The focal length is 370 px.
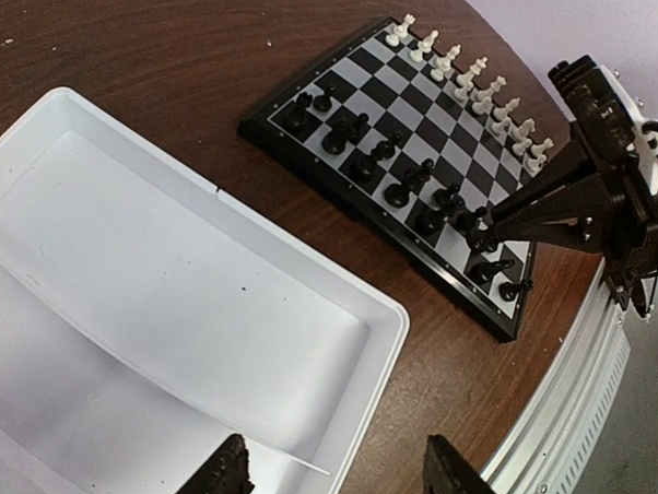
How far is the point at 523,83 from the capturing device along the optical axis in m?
0.523

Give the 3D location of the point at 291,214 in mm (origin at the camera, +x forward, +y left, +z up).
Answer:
(255, 26, 22)

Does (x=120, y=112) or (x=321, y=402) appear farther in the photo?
(x=120, y=112)

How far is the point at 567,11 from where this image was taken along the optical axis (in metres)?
0.496

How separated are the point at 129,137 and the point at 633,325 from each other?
0.639 meters

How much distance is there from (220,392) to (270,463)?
0.167 ft

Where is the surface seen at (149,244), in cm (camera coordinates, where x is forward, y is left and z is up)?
(20.5, 10.9, 0.2)

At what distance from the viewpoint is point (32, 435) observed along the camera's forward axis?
0.137m

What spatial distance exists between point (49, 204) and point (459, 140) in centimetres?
35.2

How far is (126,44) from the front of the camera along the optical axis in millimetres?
254

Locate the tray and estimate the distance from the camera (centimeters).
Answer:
[389,318], 21.9 centimeters

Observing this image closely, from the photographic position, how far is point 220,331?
20.4cm

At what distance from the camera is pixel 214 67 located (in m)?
0.278

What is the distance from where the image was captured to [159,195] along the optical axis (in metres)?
0.218

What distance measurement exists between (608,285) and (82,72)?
64.4cm

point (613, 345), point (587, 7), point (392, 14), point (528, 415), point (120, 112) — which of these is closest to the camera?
point (120, 112)

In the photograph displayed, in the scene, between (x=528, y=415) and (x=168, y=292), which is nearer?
(x=168, y=292)

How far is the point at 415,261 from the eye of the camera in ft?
0.895
